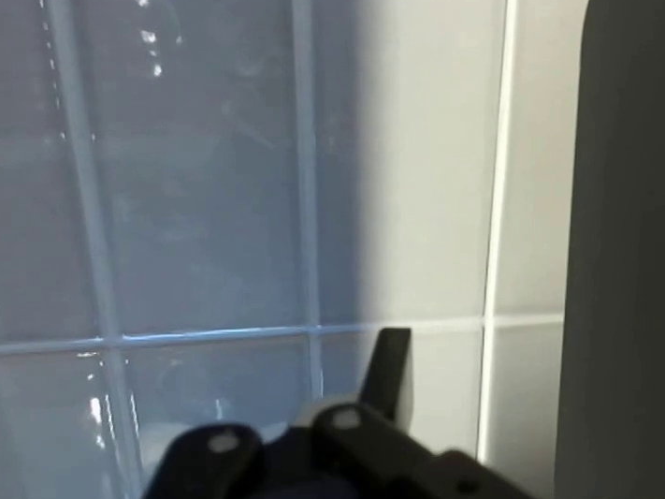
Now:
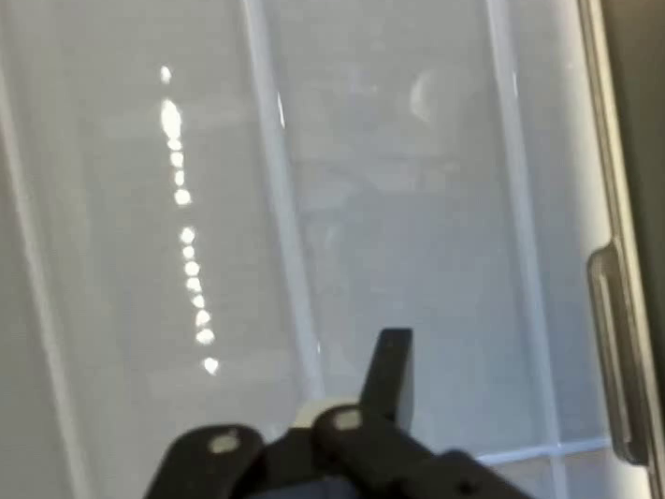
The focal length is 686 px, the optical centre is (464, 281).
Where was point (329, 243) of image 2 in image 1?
[117, 135]
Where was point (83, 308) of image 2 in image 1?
out of view
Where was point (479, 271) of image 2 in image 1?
[260, 177]
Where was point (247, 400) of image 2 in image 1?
[32, 264]
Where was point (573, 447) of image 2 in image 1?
[330, 328]
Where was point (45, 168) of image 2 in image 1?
out of view
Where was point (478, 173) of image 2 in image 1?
[266, 89]
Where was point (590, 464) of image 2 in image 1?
[343, 343]
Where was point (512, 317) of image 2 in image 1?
[287, 220]
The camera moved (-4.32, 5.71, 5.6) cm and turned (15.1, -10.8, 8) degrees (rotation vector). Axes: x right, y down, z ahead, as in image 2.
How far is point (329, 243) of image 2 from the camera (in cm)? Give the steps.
Match in image 1: (117, 135)
Lens distortion: small
Corrected for the turn = (117, 135) rotated by (-15.1, 10.8, -8) degrees = (267, 359)
Disparity in y = 359 − 243 = 116 px
Pixels from centre = 359 − 281 = 78 px
Depth = (focal length × move down − pixels from centre × move ahead) ÷ disparity = (686 × 5.71 − 78 × 5.6) ÷ 116 = (3917.06 − 436.8) ÷ 116 = 3480.26 ÷ 116 = 30.0 cm
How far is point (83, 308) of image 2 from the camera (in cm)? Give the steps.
Match in image 1: out of view, so can't triangulate
Depth ≈ 29.0 cm
